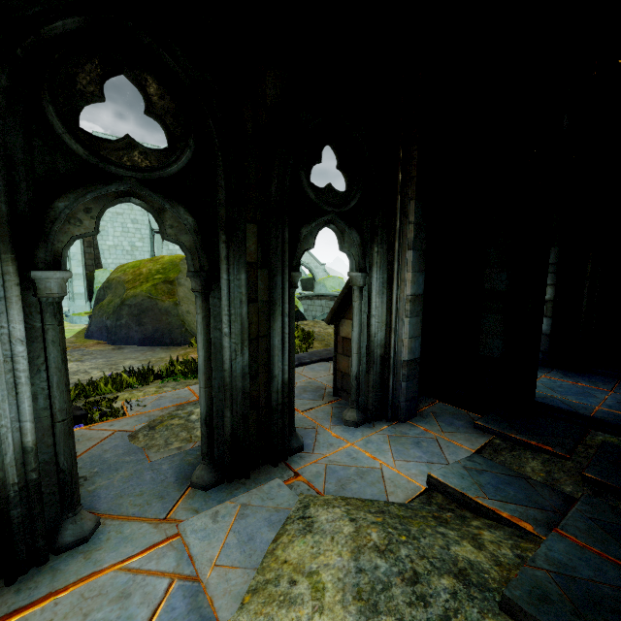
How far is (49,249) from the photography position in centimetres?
228

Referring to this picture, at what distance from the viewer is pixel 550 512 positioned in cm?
279

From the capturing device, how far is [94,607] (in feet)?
6.75

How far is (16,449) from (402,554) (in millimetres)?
2810

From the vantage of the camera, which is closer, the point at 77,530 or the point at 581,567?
the point at 581,567

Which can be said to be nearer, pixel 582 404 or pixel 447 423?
pixel 447 423

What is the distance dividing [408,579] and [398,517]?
677 mm

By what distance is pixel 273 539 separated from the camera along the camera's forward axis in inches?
102

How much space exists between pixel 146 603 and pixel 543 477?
4.00m

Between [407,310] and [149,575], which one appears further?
[407,310]

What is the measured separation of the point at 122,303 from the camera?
11.4 meters

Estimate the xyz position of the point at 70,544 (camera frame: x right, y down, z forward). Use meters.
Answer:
(-1.91, 1.87, 2.47)

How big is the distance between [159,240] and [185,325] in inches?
585

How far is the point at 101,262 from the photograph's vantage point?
22328 millimetres

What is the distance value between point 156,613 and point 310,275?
1704 inches

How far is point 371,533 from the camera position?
7.75 feet

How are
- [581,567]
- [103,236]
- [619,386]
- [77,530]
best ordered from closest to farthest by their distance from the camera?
1. [581,567]
2. [77,530]
3. [619,386]
4. [103,236]

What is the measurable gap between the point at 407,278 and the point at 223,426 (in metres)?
3.04

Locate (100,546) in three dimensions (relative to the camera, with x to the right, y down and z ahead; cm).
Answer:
(-170, 191, 251)

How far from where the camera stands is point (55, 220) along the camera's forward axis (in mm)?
2270

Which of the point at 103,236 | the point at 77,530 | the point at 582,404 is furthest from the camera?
the point at 103,236

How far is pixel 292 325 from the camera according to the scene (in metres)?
3.71

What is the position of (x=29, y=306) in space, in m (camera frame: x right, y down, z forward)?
(-2.03, -0.03, 2.25)
